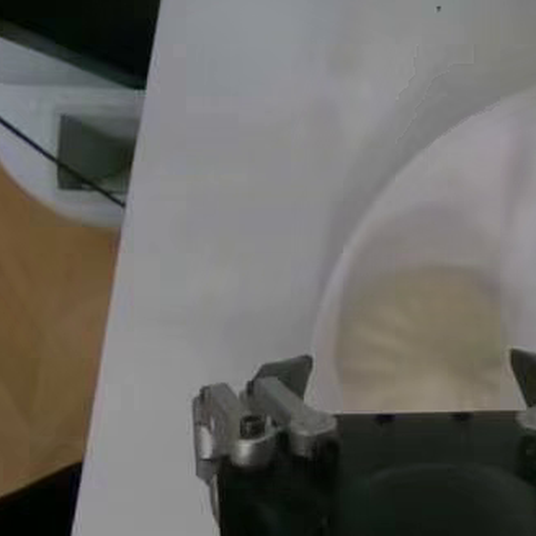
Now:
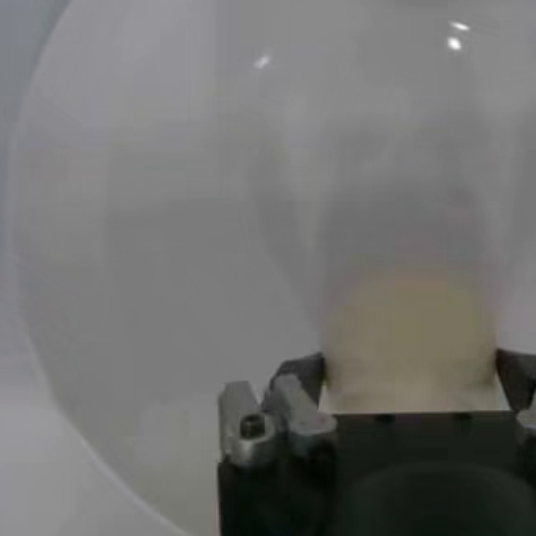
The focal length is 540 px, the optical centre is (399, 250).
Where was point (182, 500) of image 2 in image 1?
out of view
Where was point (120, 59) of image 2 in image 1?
[421, 228]
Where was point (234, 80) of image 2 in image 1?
[512, 258]
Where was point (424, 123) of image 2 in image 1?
out of view
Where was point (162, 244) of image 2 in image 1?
[421, 395]
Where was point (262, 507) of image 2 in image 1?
on the gripper
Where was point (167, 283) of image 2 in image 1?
hidden
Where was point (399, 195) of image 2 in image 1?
out of view
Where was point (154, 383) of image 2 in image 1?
hidden
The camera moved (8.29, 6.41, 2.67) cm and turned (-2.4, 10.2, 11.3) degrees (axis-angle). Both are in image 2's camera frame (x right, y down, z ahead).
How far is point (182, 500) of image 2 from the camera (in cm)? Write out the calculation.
Match in image 1: out of view, so can't triangulate
Estimated depth ≈ 23.2 cm
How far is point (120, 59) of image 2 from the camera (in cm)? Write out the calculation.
Match in image 1: (421, 228)
Lens distortion: small
Corrected for the turn = (421, 228) rotated by (2.4, -10.2, -11.3) degrees = (318, 211)
Disparity in x = 318 - 120 = 198 px
Pixels from centre = 318 - 399 = -81 px
Depth = (focal length * move right - pixels from centre * move ahead) / disparity = (540 * 8.29 - (-81) * 2.67) / 198 = (4476.6 - (-216.27)) / 198 = 4692.87 / 198 = 23.7 cm
